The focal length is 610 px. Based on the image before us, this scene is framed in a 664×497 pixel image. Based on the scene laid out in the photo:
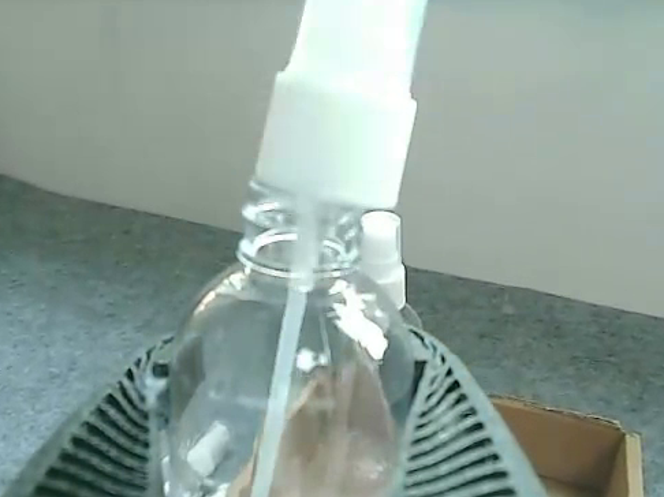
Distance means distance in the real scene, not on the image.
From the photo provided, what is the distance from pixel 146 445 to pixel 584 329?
389mm

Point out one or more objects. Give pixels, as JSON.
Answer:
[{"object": "clear bottle", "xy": [284, 444]}]

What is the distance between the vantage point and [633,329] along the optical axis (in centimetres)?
42.6

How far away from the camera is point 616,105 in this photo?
0.392 meters

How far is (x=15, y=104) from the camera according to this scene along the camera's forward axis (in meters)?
0.645

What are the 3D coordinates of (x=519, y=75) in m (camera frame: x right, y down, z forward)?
(0.124, -0.115, 0.409)

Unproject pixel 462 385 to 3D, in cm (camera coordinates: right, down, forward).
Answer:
(2.1, 2.2, 10.2)

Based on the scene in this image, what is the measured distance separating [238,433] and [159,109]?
19.86 inches

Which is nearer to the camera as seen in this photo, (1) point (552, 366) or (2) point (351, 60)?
(2) point (351, 60)

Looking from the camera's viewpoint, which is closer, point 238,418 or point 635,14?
point 238,418

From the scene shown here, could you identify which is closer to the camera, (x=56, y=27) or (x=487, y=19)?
(x=487, y=19)

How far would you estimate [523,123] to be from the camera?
42.2 cm

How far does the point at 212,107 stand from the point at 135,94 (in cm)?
8.8

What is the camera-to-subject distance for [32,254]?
54.3 centimetres

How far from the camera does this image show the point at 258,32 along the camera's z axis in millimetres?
480

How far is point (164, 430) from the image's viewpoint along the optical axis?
9.8 centimetres

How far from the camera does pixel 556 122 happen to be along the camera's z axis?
41.2cm

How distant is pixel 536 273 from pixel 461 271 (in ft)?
0.184
